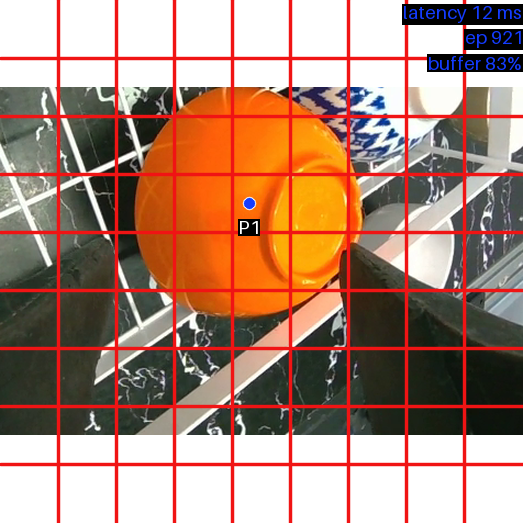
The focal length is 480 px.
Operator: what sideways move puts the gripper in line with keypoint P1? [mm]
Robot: 9 millimetres right
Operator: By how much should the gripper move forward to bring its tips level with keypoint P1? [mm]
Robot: 33 millimetres
